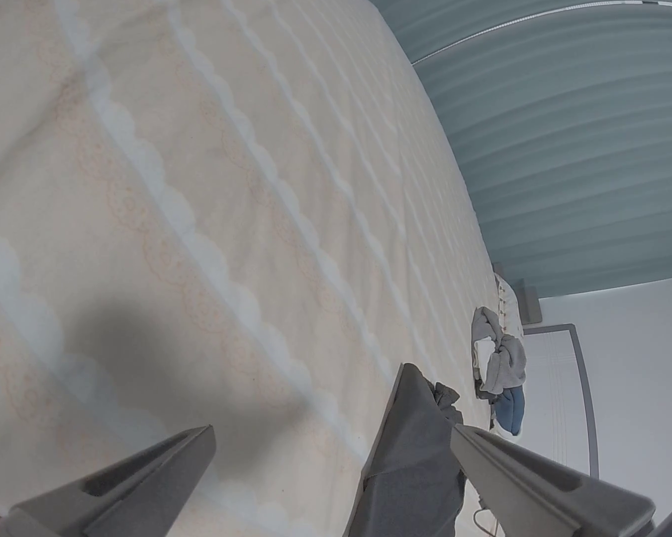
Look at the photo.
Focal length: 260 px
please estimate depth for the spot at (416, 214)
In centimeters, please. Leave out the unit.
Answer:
38.5
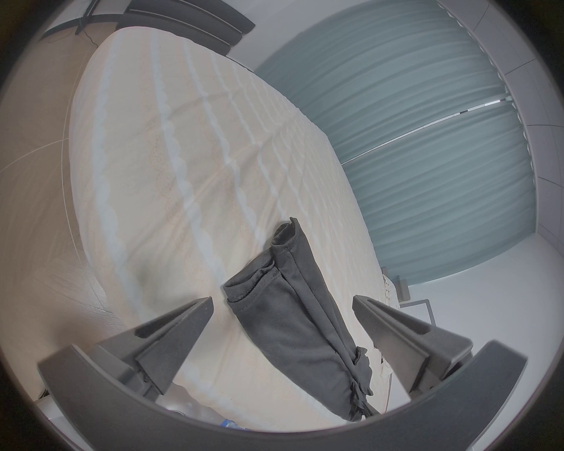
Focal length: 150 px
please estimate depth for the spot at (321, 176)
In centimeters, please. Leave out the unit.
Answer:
53.0
